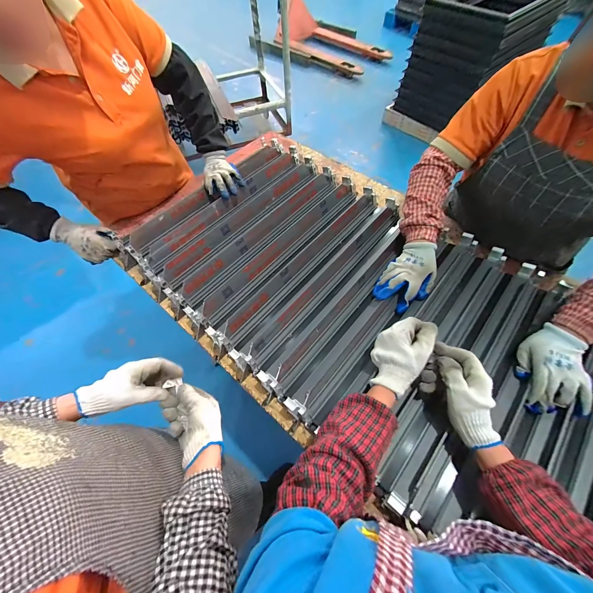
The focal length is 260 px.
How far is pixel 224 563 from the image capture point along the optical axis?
0.31m

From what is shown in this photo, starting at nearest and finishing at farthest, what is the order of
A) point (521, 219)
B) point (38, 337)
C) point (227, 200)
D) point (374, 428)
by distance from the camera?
point (374, 428) < point (521, 219) < point (227, 200) < point (38, 337)

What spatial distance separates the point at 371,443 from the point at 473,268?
19.03 inches

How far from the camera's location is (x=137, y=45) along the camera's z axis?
0.57m

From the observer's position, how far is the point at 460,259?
0.64 meters

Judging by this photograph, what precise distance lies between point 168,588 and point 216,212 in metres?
0.69

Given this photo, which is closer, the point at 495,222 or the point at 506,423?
the point at 506,423

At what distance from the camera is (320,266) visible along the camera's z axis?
64.3 cm

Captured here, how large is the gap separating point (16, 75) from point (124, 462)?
0.63 meters

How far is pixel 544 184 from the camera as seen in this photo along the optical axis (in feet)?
1.69

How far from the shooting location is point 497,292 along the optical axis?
0.58 meters

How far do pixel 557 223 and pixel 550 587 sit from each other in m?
0.59

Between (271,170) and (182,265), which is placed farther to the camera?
(271,170)

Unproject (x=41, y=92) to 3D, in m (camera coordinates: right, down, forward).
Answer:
(-0.450, -0.360, 0.467)

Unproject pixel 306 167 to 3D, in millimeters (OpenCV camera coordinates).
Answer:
(31, -391, 798)

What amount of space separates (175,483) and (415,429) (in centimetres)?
39.9

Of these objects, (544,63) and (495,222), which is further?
(495,222)

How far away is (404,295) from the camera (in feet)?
1.85

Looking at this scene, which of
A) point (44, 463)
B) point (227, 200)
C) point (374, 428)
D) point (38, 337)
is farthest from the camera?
point (38, 337)

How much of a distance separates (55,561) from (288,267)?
51.8 centimetres

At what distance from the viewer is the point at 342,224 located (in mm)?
686

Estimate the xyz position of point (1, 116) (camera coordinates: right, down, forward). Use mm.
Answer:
(-517, -314, 463)

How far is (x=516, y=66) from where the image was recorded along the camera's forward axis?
504 mm
